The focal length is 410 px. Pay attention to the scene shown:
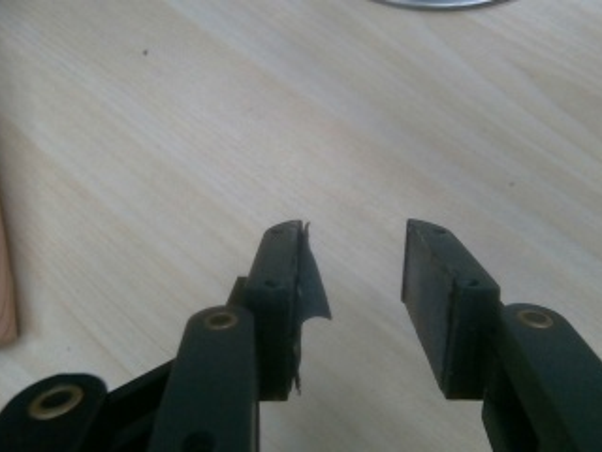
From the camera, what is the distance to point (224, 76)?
0.171m

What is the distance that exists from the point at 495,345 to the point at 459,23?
14.9cm

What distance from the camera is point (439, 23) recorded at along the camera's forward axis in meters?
0.169

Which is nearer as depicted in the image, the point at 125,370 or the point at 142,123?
the point at 125,370

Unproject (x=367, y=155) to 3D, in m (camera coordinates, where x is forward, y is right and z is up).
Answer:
(0.158, 0.026, 0.027)

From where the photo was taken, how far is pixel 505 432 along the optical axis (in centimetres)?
6.4

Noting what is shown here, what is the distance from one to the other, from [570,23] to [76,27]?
0.212 m

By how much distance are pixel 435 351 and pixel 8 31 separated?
0.219 metres

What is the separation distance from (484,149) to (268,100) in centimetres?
8.8

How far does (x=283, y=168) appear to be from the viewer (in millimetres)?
160

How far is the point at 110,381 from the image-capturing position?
0.481ft

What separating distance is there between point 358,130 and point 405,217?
0.039m

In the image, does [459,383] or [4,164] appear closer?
[459,383]

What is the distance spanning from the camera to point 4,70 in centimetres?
18.1

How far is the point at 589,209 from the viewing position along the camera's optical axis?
14.6 centimetres

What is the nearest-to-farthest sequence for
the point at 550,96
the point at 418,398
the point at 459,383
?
the point at 459,383
the point at 418,398
the point at 550,96

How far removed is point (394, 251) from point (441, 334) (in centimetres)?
7.2

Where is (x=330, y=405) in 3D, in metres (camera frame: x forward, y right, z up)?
(0.139, 0.010, -0.061)

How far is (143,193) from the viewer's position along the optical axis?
0.532 feet

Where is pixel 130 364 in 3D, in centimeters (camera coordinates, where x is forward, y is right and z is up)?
(14.7, -6.0, -4.9)

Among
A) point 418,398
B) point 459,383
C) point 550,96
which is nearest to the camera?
point 459,383

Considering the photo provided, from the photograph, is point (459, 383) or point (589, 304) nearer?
point (459, 383)

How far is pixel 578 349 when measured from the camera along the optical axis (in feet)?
0.196
